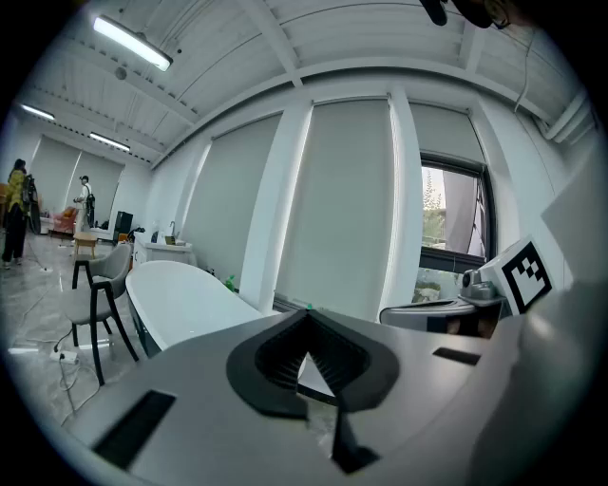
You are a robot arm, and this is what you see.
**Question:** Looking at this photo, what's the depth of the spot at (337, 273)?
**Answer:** Approximately 90.7 centimetres

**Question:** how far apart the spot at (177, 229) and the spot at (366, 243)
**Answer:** Approximately 229.4 centimetres

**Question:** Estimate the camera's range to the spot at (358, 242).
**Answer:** Approximately 88.2 centimetres

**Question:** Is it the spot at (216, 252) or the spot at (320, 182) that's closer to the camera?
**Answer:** The spot at (320, 182)

